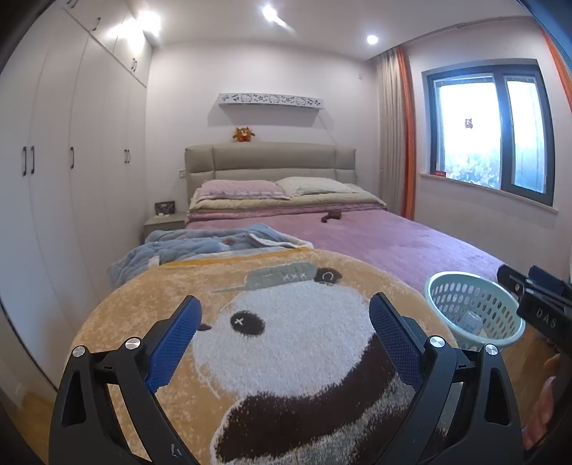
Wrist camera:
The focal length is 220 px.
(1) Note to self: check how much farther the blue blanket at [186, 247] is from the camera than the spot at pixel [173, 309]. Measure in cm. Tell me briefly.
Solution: About 34 centimeters.
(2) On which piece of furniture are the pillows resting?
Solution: On the bed
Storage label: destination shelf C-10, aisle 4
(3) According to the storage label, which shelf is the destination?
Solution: The destination is shelf C-10.
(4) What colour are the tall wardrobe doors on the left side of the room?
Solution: White
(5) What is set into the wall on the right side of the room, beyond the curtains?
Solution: It is a window with a dark frame.
